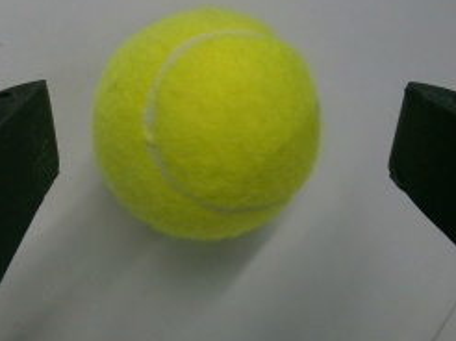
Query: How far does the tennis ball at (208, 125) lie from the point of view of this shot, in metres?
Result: 0.09
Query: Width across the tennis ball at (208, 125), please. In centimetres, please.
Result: 6
